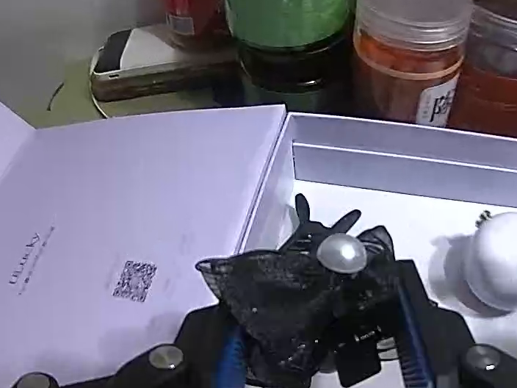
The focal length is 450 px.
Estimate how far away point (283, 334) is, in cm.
8.7
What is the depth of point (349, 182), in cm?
27.3
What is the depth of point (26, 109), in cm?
38.7
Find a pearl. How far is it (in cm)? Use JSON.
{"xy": [341, 254], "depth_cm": 10.0}
